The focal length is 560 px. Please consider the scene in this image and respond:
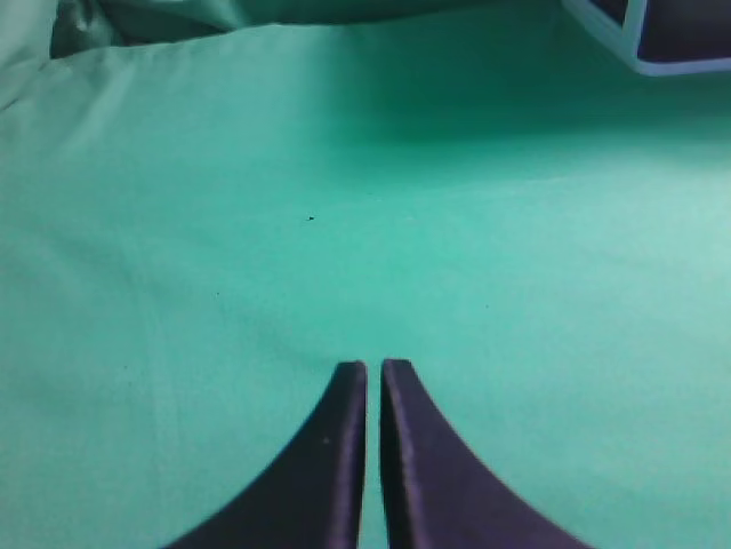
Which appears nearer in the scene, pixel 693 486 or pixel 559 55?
pixel 693 486

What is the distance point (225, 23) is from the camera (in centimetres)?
68.1

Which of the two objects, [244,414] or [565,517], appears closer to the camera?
[565,517]

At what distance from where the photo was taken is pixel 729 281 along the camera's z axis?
1.005ft

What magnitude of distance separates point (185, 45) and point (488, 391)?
576 mm

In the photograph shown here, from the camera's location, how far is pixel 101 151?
478mm

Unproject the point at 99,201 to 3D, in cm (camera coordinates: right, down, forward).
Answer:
(-19.6, -4.0, 41.7)

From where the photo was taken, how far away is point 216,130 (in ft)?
1.628

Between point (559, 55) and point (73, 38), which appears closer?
point (559, 55)

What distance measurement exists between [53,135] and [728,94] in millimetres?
582

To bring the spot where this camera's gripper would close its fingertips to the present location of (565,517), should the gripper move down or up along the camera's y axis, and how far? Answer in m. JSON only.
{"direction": "down", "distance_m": 0.068}

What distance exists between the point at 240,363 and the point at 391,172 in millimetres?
197

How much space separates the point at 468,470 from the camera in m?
0.078

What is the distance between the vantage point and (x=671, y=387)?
0.258 m

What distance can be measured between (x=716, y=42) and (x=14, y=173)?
0.609 metres

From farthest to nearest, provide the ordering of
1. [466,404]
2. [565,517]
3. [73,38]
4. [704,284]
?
1. [73,38]
2. [704,284]
3. [466,404]
4. [565,517]

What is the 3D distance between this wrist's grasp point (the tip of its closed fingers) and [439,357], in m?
0.166

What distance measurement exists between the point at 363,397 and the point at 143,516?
0.580 ft

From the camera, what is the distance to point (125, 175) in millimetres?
444

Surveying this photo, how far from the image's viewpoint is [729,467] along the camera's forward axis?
0.746 ft

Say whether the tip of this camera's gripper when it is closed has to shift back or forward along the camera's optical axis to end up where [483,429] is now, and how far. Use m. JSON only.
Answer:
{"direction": "forward", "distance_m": 0.128}

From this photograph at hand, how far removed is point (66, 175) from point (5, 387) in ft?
0.706

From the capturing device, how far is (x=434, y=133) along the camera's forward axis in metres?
0.464

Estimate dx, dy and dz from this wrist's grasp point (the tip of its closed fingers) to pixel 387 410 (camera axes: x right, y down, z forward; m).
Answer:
(0.002, -0.005, -0.025)

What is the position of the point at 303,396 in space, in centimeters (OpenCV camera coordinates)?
(-3.0, 6.7, 26.9)

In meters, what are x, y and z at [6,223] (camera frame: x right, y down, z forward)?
(-0.254, -0.023, 0.402)

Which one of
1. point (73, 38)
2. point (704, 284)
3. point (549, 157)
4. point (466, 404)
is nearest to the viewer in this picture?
point (466, 404)
